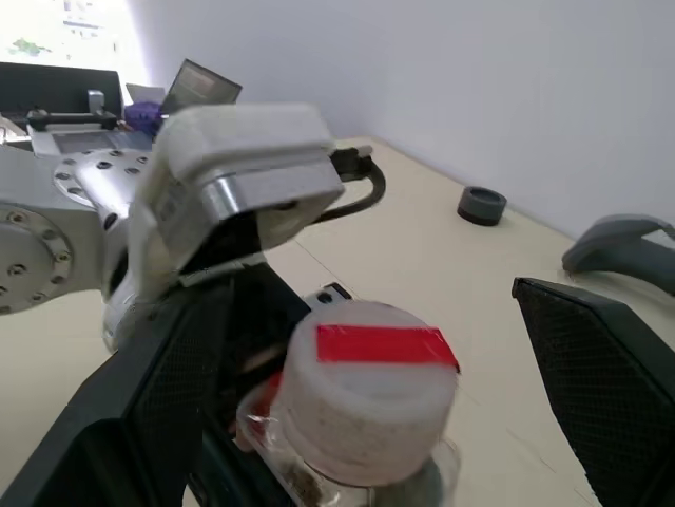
At what distance from the camera does the spot at pixel (287,216) appear? Reply in plain English.

Looks like 106 millimeters.

Between the spot at pixel (645,220) and the spot at pixel (573,292), which is further from where the shot was taken? Reply in plain English.

The spot at pixel (645,220) lies farther out.

From the camera, how far is the spot at pixel (131,306)? Reply in plain English.

About 149 millimeters from the camera.

Length of the straight line joining the spot at pixel (131,306) and the spot at pixel (573,292)? Reply in plain English.

Roughly 138 millimeters in a straight line.

Depth to the spot at pixel (620,288), please. Reply in plain English.

It's about 489 millimeters away.

Between the spot at pixel (552,228) and the spot at pixel (185,171), which is nearer the lens? Reply in plain English.

The spot at pixel (185,171).

